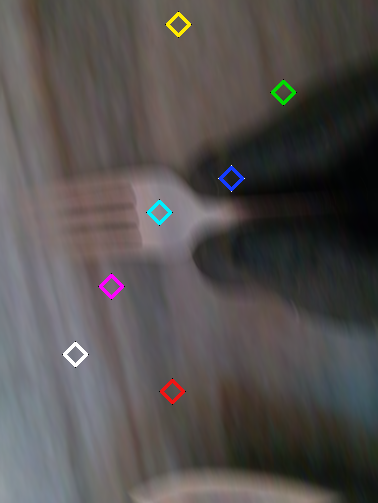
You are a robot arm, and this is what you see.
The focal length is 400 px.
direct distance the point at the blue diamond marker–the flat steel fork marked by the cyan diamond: 0.043 m
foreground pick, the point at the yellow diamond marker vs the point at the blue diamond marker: The point at the blue diamond marker
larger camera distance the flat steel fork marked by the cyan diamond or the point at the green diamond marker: The flat steel fork marked by the cyan diamond
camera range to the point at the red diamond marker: 0.128 m
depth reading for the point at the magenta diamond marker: 0.134 m
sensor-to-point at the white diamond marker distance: 0.157 m
